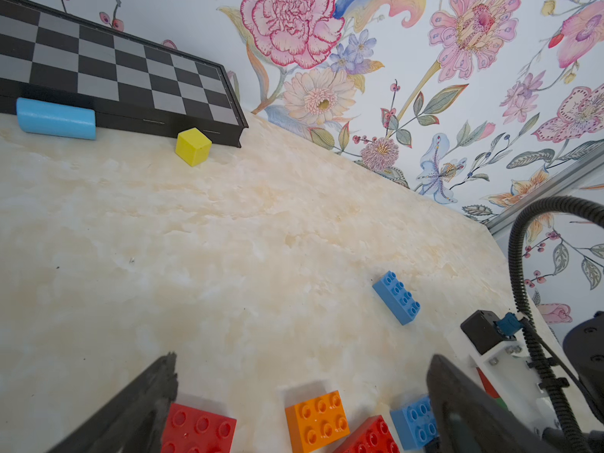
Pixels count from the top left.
If a perception system reported the red studded plastic brick seen at (196, 433)'s side relative to the gripper in the camera view with left and right swapped by a bug, which side would it report, right or left? Right.
If you push the red studded plastic brick seen at (196, 433) sideways from its right side, as seen from the camera, does it move toward the gripper or away from the gripper? Away from the gripper.
